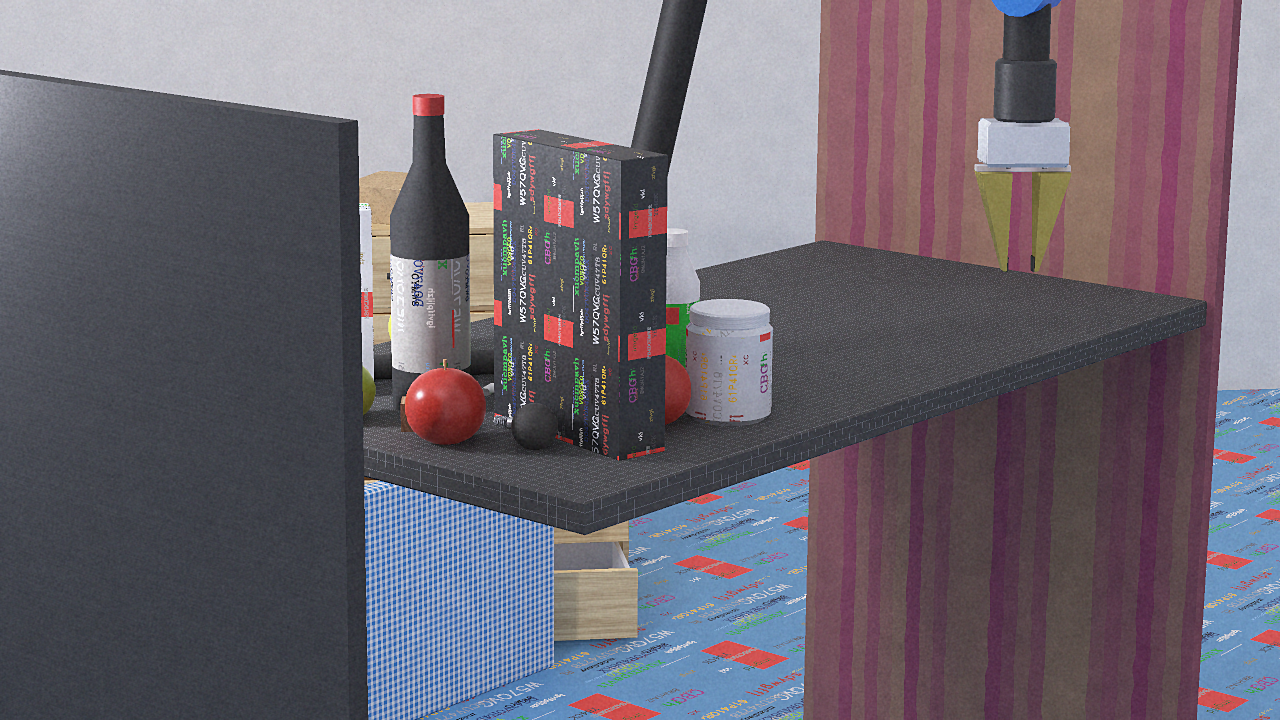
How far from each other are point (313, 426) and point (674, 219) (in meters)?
3.925

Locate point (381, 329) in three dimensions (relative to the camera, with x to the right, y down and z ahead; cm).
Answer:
(-44.1, -5.2, 440.2)

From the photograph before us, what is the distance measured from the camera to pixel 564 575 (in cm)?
433.5

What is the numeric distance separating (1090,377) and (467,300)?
3.179 feet

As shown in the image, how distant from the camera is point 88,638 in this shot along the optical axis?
2198 mm

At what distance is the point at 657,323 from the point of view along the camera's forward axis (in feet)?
7.587

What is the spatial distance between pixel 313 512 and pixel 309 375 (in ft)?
0.355

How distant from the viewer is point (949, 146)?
319.9 cm

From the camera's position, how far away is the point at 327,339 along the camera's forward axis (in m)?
1.935

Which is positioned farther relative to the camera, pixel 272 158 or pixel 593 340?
pixel 593 340

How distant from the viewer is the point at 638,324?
2.299 m

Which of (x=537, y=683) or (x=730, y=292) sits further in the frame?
(x=537, y=683)

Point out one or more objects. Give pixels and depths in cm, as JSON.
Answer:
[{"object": "ball", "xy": [534, 426], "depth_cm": 232.5}, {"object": "bottle", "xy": [429, 259], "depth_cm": 243.6}]

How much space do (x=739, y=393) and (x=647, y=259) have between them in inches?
7.85

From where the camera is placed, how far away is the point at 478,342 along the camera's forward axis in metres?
2.766

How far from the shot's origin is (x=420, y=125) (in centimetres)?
243.1

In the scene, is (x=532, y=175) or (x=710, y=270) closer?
(x=532, y=175)

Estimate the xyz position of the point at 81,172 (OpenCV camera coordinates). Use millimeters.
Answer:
(-453, -152, 2093)
